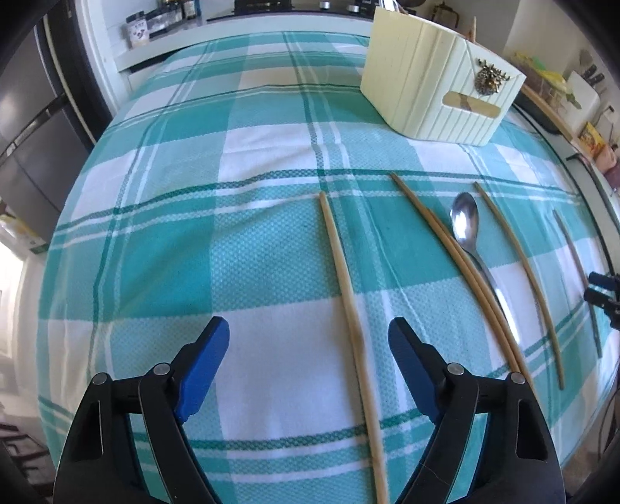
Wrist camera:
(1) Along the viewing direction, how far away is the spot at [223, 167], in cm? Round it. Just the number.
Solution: 17
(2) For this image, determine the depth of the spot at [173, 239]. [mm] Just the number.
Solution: 145
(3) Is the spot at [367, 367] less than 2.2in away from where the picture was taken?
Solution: No
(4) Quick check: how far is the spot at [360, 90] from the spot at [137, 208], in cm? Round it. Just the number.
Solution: 28
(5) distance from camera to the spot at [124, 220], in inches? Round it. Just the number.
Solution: 6
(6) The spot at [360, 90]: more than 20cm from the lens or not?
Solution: Yes
